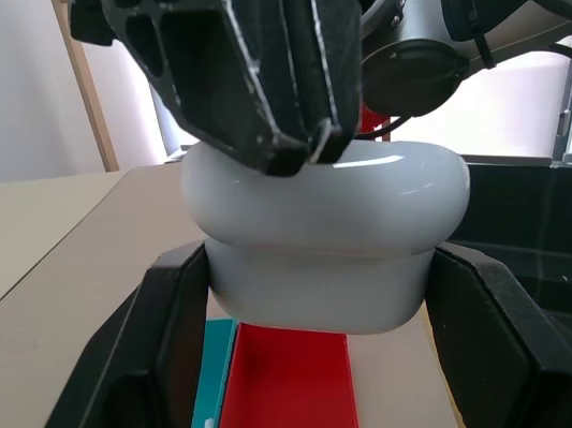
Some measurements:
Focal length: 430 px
Prompt: Quick one: how much further out is the spot at (414, 28) than the spot at (500, 324)? (in centimetres)
Response: 18.9

Prompt: Distance of the spot at (414, 28) relative to the spot at (164, 335)? (in centimetres)
Response: 24.9

Prompt: In the actual world, the spot at (500, 324) is how far from the spot at (508, 418)? (in centimetres)
Response: 1.4

Prompt: Could you estimate how far the spot at (114, 316) is from the camera? (in centimetres)
Response: 6.8

Prompt: Work out how far the spot at (164, 335) is from the camera's viewpoint. (in centimetres)
Response: 6.4

Prompt: How far is the spot at (450, 306) from me, looking through this camera? (in centimetres)
Response: 8.4

